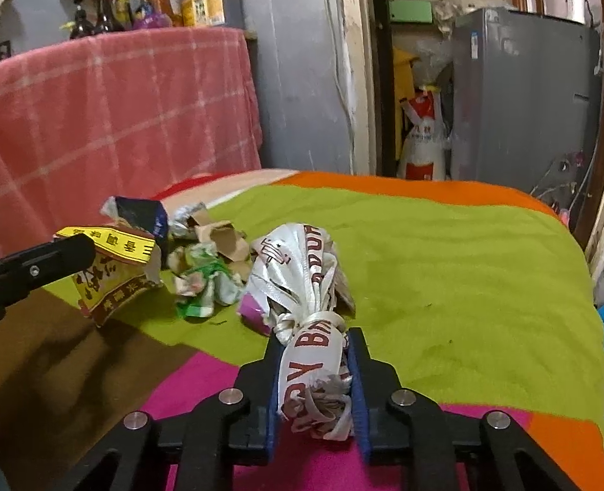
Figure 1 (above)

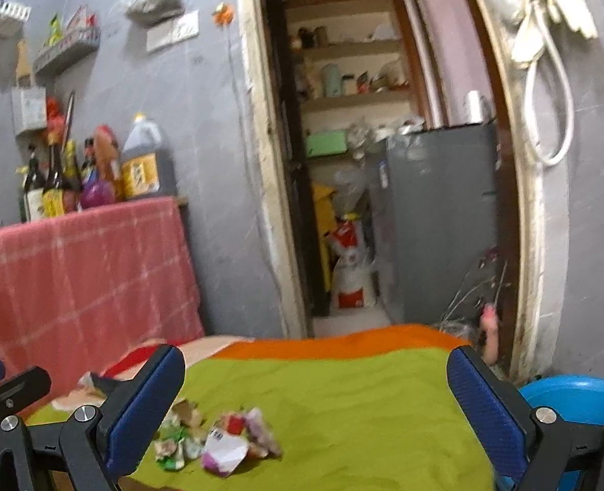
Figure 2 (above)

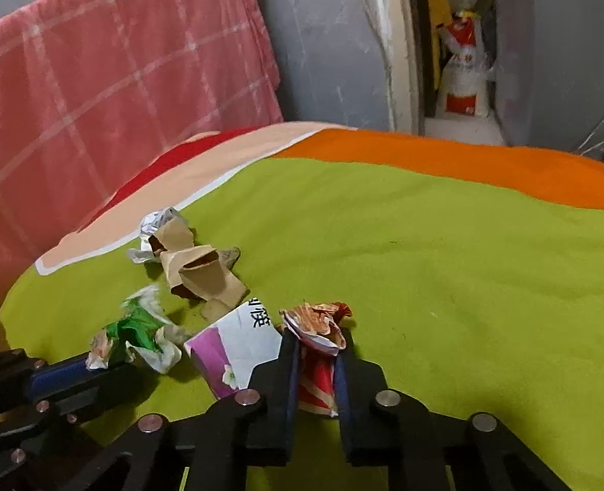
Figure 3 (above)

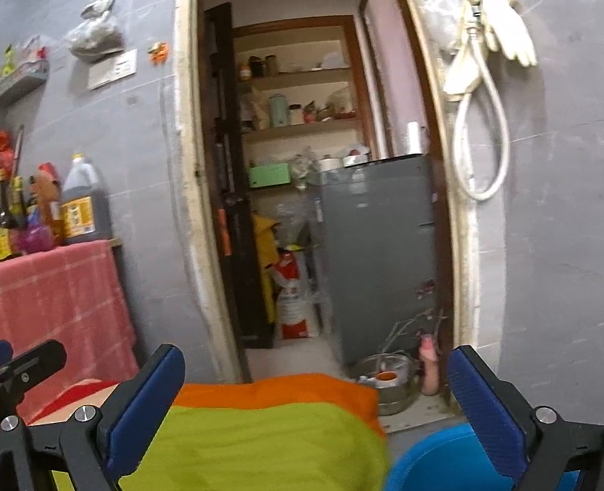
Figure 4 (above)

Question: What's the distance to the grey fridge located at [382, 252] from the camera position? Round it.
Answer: approx. 116 centimetres

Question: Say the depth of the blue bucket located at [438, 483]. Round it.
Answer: approx. 34 centimetres

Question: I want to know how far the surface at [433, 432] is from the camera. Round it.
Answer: approx. 82 centimetres

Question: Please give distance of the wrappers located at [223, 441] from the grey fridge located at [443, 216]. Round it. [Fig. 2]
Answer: approx. 109 centimetres

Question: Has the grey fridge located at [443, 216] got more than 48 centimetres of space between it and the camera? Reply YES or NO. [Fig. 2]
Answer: YES

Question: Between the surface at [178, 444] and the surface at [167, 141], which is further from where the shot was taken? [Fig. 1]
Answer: the surface at [167, 141]

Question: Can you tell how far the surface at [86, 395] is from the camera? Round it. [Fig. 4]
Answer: approx. 39 centimetres

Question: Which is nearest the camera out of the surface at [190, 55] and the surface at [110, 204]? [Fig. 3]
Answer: the surface at [110, 204]

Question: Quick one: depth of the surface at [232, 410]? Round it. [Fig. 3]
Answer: approx. 7 centimetres

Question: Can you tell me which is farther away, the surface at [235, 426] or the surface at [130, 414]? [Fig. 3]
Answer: the surface at [130, 414]

